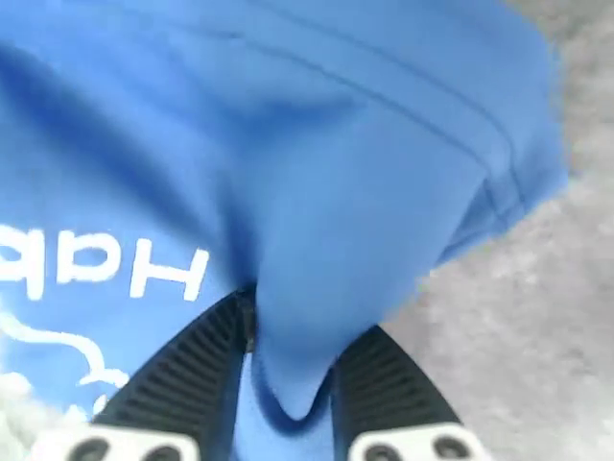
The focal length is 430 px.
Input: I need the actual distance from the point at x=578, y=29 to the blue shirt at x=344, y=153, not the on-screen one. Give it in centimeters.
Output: 6.2 centimeters
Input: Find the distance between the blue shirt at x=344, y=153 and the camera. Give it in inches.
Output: 4.4 inches
